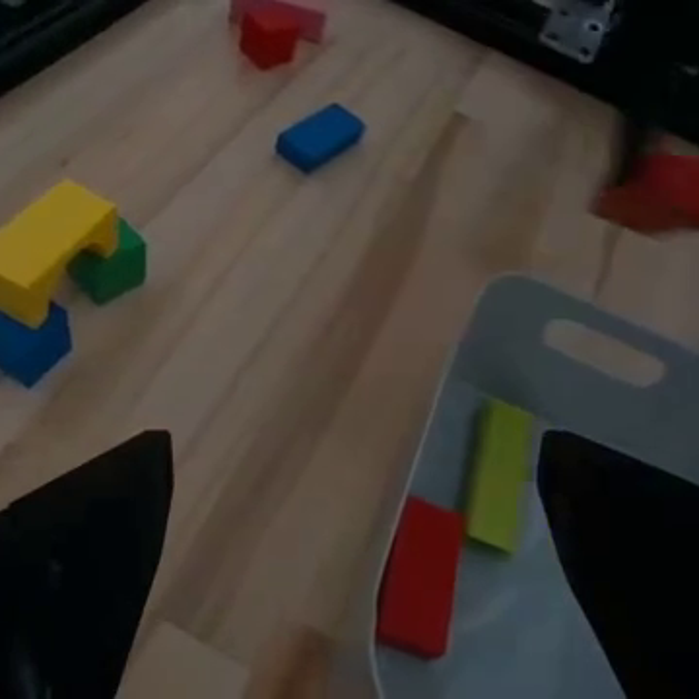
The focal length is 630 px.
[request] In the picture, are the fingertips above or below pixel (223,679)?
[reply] Above.
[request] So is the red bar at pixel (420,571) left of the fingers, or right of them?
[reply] Right.
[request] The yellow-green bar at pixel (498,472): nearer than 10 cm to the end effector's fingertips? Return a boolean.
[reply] False
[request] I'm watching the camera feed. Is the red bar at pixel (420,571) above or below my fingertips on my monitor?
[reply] Below.
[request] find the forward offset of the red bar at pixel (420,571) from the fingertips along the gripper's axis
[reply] 11.7 cm.
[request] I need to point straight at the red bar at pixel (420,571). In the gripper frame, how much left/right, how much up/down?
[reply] Right: 3.8 cm and down: 11.7 cm.
